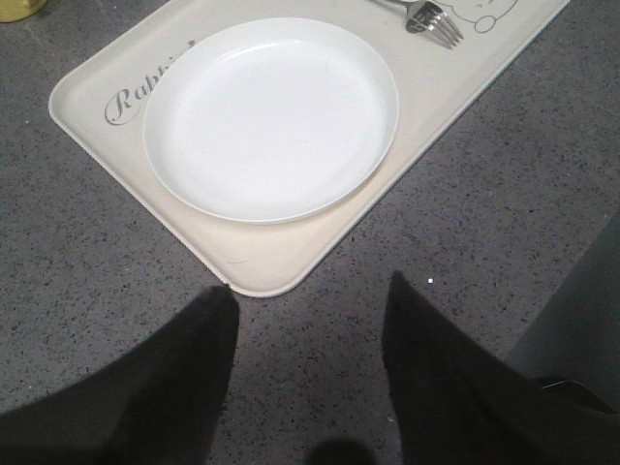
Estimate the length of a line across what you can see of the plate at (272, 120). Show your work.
Real size ~ 18.4 cm
Edges: (144, 120), (397, 120)
Apparent size = 397 - 144 = 253 px
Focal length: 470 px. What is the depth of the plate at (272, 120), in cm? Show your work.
Depth = focal length * real size / apparent size = 470 * 18.4 / 253 = 34.2 cm
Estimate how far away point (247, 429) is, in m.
0.260
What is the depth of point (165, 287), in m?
0.305
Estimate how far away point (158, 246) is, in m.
0.319
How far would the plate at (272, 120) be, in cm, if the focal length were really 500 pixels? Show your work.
Depth = focal length * real size / apparent size = 500 * 18.4 / 253 = 36.4 cm
